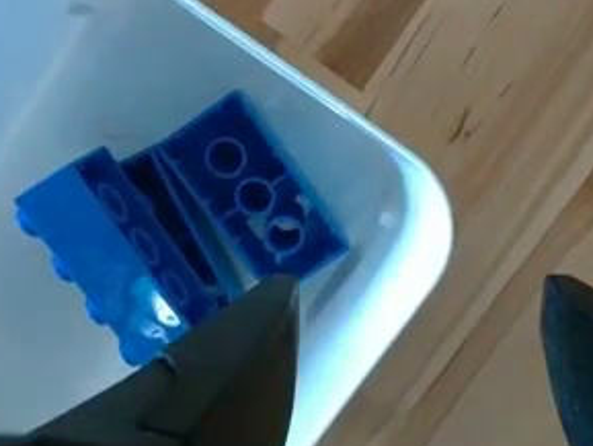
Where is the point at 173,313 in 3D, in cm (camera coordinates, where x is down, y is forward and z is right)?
(2.5, 18.9, -3.3)

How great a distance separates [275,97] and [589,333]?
0.168 meters

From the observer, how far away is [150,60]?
0.234 meters

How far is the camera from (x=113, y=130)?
24.1cm

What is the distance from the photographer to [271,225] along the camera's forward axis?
0.213 meters

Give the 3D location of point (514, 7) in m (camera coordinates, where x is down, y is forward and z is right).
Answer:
(-0.076, 0.223, 0.076)

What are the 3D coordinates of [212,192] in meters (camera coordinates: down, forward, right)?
(-0.010, 0.209, -0.025)

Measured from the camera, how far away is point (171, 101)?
0.779 ft

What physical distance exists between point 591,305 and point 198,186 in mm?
140

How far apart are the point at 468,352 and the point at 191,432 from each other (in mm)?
210

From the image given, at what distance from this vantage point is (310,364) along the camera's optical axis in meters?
0.253

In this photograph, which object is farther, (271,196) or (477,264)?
(477,264)

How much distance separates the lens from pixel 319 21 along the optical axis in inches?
8.99

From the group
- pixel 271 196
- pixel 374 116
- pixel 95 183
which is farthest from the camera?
pixel 374 116

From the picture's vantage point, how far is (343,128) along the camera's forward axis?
0.234 metres

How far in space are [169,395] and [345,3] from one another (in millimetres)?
185

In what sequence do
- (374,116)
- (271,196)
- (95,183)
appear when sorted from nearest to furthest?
(95,183)
(271,196)
(374,116)

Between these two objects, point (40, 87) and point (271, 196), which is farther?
point (40, 87)

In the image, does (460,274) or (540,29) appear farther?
(460,274)

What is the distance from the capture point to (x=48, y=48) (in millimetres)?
236

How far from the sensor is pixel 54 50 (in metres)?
0.236

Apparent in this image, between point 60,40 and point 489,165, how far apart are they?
6.17 inches

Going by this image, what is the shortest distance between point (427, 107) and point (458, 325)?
8.5 cm
